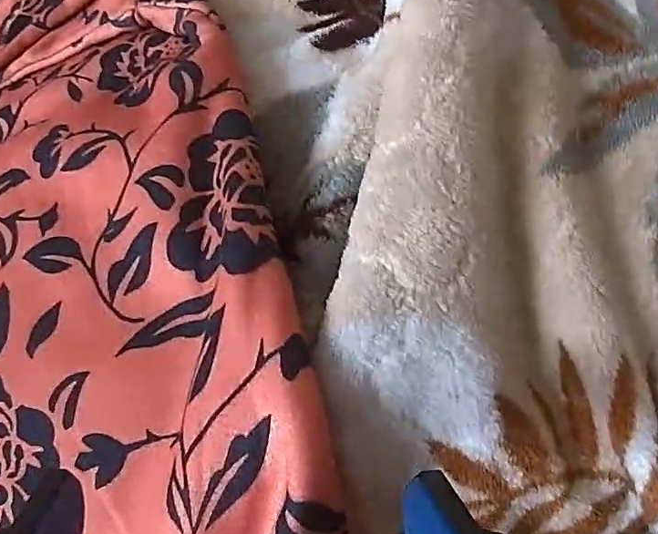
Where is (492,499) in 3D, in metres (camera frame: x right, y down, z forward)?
(0.050, 0.066, 0.150)

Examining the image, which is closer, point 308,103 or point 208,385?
point 208,385

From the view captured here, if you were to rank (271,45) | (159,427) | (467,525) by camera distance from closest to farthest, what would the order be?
(467,525), (159,427), (271,45)

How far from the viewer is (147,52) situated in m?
0.250

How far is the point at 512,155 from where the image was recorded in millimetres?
163

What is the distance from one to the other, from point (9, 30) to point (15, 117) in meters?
0.081

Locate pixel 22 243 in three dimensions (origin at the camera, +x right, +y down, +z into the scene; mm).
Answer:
(-134, -13, 222)

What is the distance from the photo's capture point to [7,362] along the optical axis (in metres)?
0.199

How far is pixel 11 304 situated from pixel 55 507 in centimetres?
15.4

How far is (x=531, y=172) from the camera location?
0.533 feet

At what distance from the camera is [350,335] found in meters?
0.153

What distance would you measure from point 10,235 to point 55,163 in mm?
39

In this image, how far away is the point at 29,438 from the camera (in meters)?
0.184

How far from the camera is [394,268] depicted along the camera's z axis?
0.500ft

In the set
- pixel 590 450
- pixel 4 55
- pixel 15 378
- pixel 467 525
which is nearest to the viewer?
pixel 467 525

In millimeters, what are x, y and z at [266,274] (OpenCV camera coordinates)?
(-18, 2, 166)

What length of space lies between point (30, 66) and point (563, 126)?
0.286 metres

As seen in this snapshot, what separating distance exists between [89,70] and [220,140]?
11.4 centimetres

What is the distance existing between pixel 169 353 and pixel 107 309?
35 mm

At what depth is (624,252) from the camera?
15.5cm

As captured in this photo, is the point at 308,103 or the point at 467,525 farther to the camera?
the point at 308,103

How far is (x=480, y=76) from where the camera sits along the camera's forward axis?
0.163 metres

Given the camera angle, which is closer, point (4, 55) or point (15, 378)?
point (15, 378)
